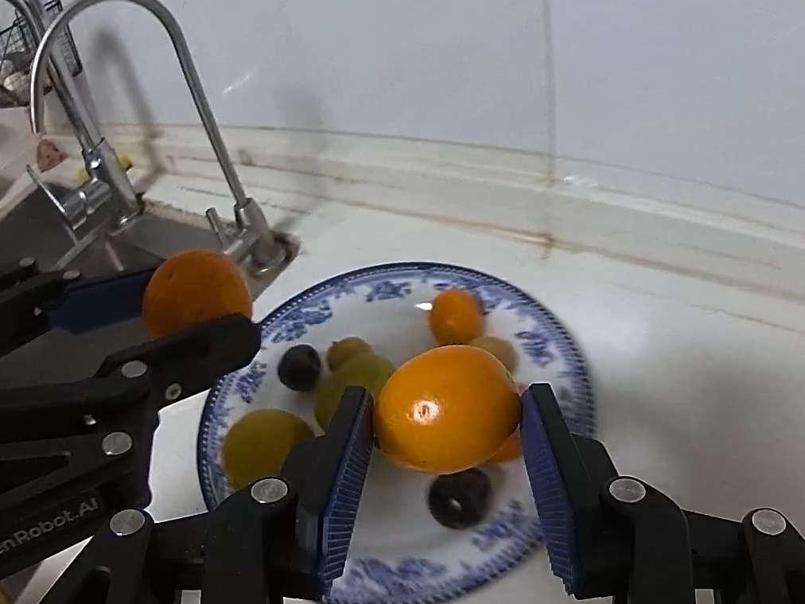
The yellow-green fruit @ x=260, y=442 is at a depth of 20.5 centimetres.
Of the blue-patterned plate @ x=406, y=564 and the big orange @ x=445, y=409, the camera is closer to the big orange.
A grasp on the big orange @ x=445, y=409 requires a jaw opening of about 3.7 centimetres.
